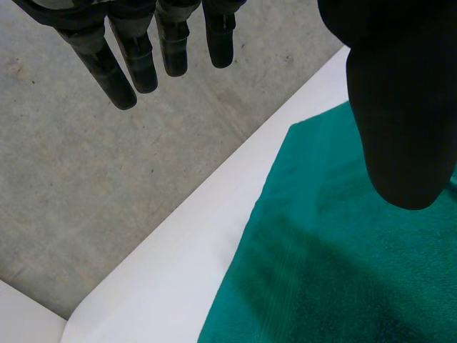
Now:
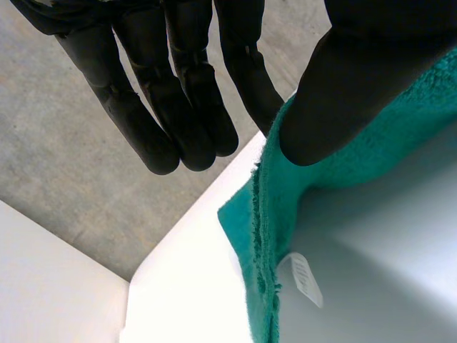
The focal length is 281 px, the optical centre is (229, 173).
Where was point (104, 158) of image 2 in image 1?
[50, 200]
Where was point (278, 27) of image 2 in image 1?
[230, 86]
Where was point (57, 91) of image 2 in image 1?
[6, 135]
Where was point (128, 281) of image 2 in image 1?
[65, 320]
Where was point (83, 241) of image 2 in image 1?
[22, 279]
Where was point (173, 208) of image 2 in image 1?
[118, 248]
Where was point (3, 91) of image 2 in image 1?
out of view
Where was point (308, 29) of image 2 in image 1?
[258, 89]
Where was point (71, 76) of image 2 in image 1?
[22, 122]
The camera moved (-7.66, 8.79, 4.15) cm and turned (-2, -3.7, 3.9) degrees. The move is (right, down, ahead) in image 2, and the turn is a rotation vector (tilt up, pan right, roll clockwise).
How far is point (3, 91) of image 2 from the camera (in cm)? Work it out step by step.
Same point in image 1: out of view, so can't triangulate
Estimated depth ≈ 48.1 cm
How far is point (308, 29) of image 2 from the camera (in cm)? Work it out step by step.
Same point in image 1: (258, 89)
Lens distortion: small
Without the rotation = (258, 89) rotated by (2, 3.7, -3.9) degrees = (271, 75)
Disparity in y = 75 - 29 = 46 px
Pixels from centre = 75 - 173 = -98 px
Depth = (focal length * move down - pixels from centre * move ahead) / disparity = (281 * 8.79 - (-98) * 4.15) / 46 = (2469.99 - (-406.7)) / 46 = 2876.69 / 46 = 62.5 cm
